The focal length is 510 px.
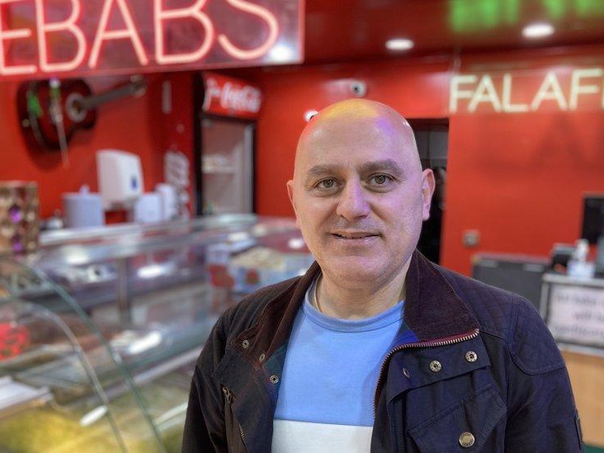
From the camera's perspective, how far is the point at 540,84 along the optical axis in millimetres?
1282

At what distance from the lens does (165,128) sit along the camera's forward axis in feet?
19.3

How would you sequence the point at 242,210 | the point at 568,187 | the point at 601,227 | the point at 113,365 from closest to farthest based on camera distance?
the point at 113,365, the point at 601,227, the point at 568,187, the point at 242,210

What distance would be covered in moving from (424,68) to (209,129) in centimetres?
538

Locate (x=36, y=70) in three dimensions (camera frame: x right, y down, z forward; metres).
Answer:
(-0.93, -0.55, 1.80)

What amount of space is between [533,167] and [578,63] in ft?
6.27

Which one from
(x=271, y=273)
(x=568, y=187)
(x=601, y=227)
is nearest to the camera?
(x=271, y=273)

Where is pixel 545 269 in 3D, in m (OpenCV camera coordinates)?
(1.53, 0.27, 3.26)

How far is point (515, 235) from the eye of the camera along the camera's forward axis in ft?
16.8

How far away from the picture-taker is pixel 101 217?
4801 millimetres

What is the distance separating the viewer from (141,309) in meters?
3.08

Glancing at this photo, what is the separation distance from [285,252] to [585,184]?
3265 millimetres

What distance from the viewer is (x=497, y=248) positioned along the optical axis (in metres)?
5.19

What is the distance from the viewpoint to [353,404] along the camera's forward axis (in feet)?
2.39

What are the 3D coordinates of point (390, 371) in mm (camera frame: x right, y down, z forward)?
(121, 199, 707)

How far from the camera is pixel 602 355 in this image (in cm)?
314

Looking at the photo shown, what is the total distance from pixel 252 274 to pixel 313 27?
1670 millimetres

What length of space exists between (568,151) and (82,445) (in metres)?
4.64

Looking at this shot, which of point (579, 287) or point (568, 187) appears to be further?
point (568, 187)

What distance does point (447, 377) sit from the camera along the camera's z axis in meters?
0.70

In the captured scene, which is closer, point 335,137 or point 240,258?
point 335,137

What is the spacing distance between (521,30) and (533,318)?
11.7 feet

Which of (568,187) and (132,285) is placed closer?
(132,285)
